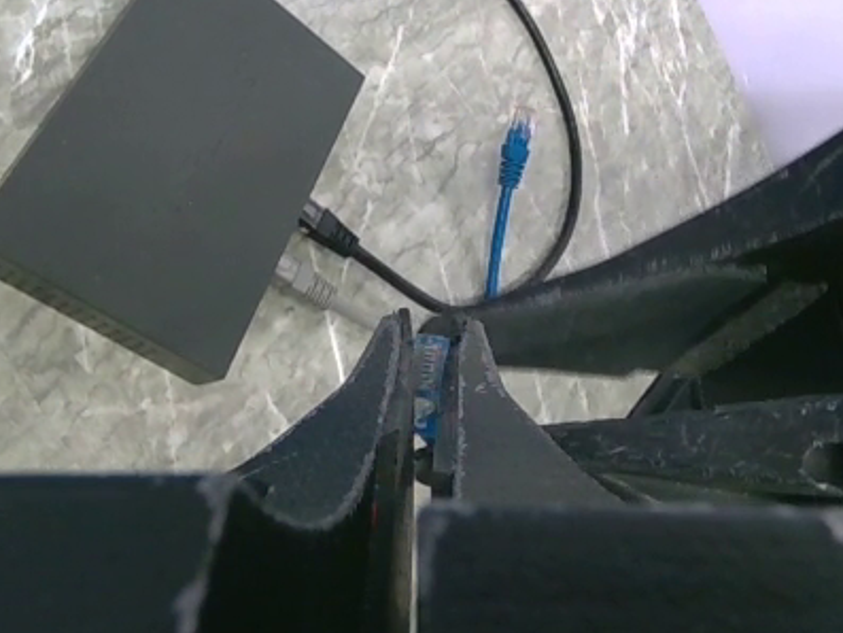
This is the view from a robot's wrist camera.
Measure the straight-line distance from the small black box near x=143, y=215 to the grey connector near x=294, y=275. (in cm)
7.6 centimeters
